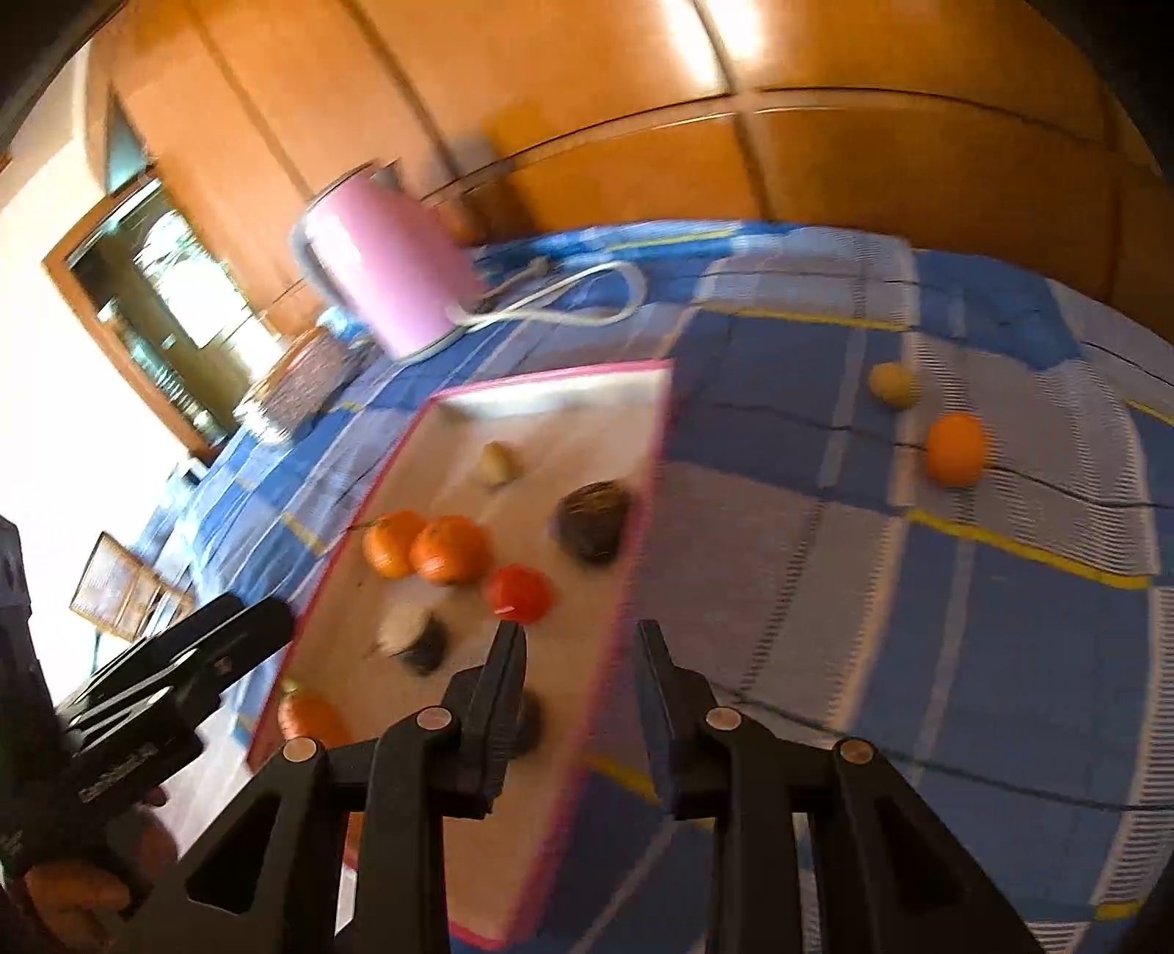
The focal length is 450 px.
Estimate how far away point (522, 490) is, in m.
0.27
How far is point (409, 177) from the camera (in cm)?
49.9
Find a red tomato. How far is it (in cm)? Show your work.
Pixel: (519, 594)
Opposite edges: (485, 585), (552, 602)
Span in pixels = √((552 − 485)² + (602 − 585)²) = 69 px
Physical span ≈ 3.3 cm
Distance = focal length × physical span ÷ span in pixels = 450 × 3.3 ÷ 69 = 21.5 cm
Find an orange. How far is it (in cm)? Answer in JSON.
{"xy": [955, 442], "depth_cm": 15.5}
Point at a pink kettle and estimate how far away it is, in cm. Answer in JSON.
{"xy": [368, 246], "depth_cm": 38.1}
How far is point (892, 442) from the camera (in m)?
0.20
